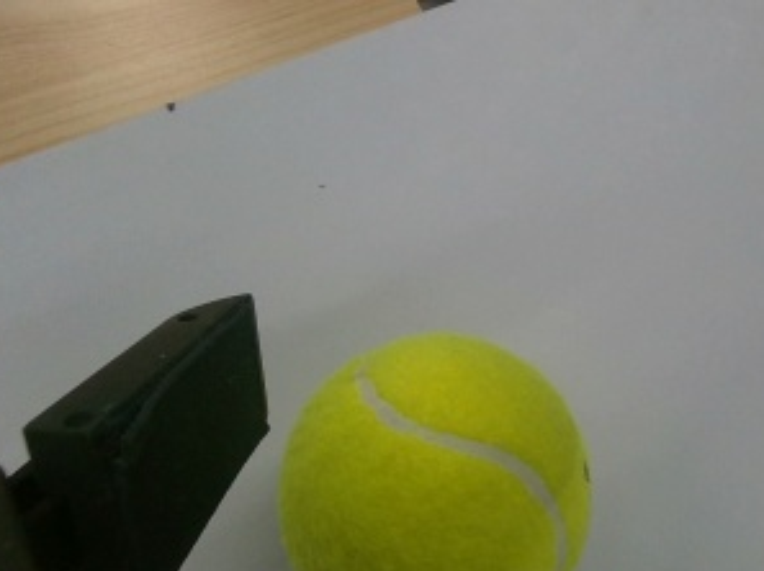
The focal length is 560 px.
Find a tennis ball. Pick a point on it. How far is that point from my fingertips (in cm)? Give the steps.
Where the fingertips would meet: pixel (518, 318), depth ≈ 11.2 cm
Tennis ball: pixel (436, 484), depth ≈ 9.4 cm
Ahead = object depth - fingertip depth = 9.4 - 11.2 = -1.8 cm
Right of the fingertips ≈ -1.5 cm
Down from the fingertips ≈ 2.8 cm
Distance = sqrt(ahead^2 + right^2 + down^2) = sqrt((-1.8)^2 + (-1.5)^2 + 2.8^2) = 3.7 cm
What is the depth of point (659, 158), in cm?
22.7
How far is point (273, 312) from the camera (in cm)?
16.6
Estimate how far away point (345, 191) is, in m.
0.188
